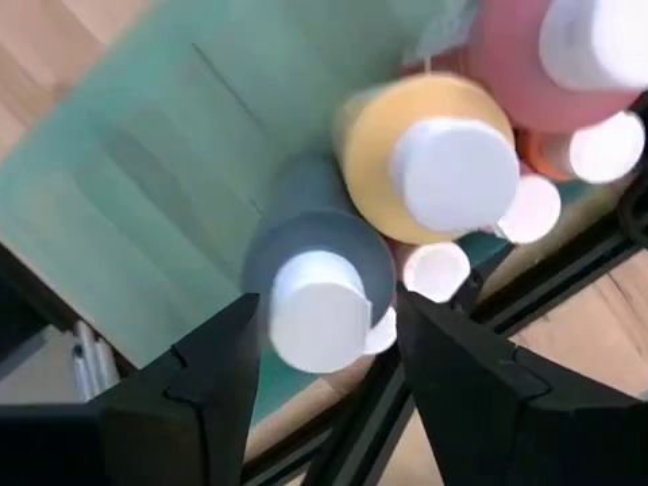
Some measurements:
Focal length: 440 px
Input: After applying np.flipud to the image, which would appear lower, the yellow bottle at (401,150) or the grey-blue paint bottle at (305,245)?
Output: the yellow bottle
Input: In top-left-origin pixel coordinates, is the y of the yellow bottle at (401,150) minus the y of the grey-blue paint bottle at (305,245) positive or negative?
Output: negative
